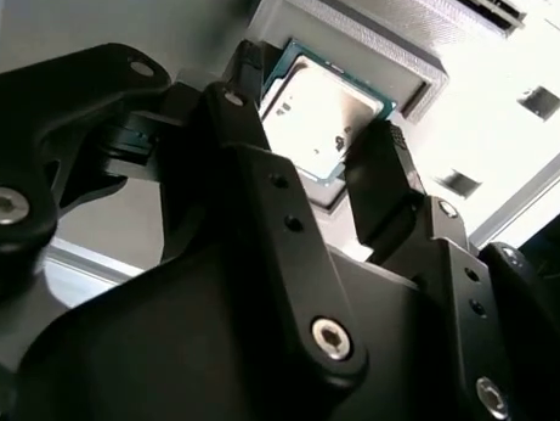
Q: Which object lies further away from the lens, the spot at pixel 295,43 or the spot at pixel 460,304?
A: spot at pixel 295,43
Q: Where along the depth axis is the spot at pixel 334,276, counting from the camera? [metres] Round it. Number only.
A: 0.08
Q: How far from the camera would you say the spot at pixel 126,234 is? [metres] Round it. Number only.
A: 0.19
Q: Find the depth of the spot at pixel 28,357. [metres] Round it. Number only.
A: 0.06
